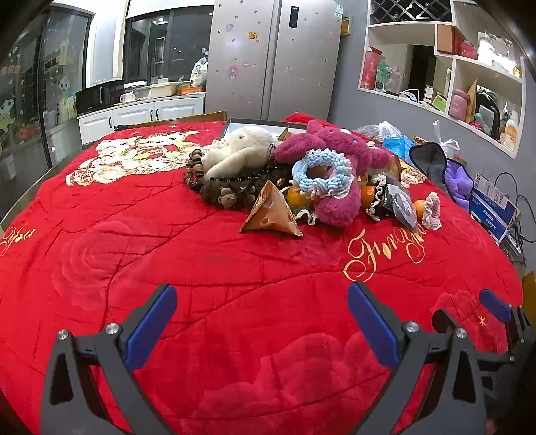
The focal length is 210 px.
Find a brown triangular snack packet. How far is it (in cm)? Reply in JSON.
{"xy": [271, 211], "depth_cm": 18.7}
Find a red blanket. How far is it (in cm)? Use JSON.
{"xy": [200, 261], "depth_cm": 16.4}
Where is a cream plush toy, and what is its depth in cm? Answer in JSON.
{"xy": [241, 150], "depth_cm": 22.3}
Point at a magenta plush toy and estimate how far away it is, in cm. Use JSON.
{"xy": [338, 203], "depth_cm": 18.4}
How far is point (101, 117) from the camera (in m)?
1.234
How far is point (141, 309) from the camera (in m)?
0.078
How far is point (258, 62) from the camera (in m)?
1.015
